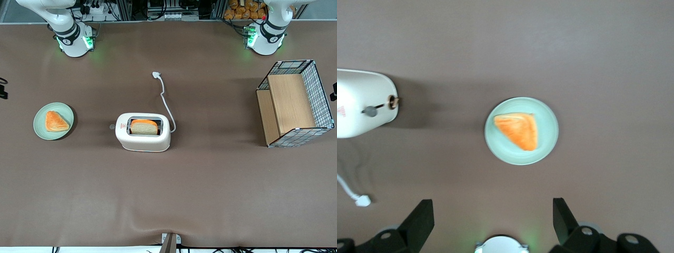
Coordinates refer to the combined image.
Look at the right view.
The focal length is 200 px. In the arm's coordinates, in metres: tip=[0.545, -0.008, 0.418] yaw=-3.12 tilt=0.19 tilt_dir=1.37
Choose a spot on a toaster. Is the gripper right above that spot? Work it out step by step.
Toaster: at (358, 103)
Where the gripper would land: (510, 99)
Gap right in the picture ≈ -0.313 m
Gap up in the picture ≈ 0.022 m
Picture right, in the arm's axes = (cos(yaw), sin(yaw)) = (cos(-3.12), sin(-3.12)) = (-1.000, -0.022)
Picture up, in the arm's axes = (-sin(yaw), cos(yaw)) = (0.022, -1.000)
Move = gap right · picture right + gap up · picture up = -0.313 · (-1.000, -0.022) + 0.022 · (0.022, -1.000) = (0.313, -0.015) m
New position = tip + move = (0.545, -0.008) + (0.313, -0.015) = (0.858, -0.023) m
Length of the move = √(0.313² + (-0.015)²) = 0.313 m
Lined up (within 0.02 m)? 0.313 ≥ 0.02, so no
